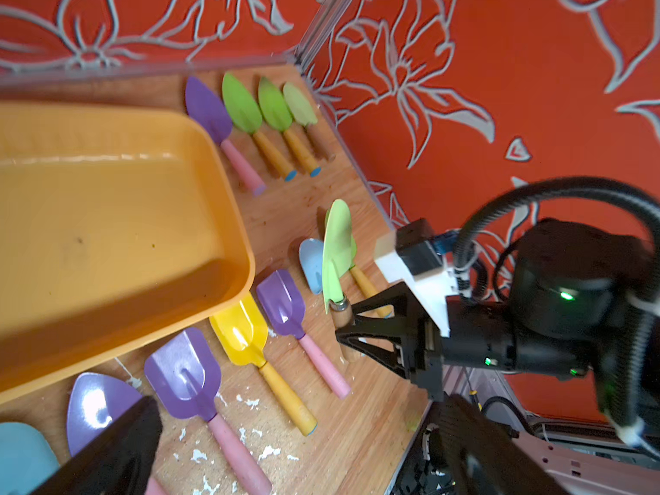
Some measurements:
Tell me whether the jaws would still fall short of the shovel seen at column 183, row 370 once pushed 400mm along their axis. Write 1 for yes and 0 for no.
0
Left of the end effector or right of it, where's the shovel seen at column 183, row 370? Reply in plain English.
The shovel seen at column 183, row 370 is positioned to the gripper's left.
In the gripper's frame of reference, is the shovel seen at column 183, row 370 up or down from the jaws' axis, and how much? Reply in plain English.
The TCP, moving up or down in the gripper frame to center on the shovel seen at column 183, row 370, needs to go 186mm down.
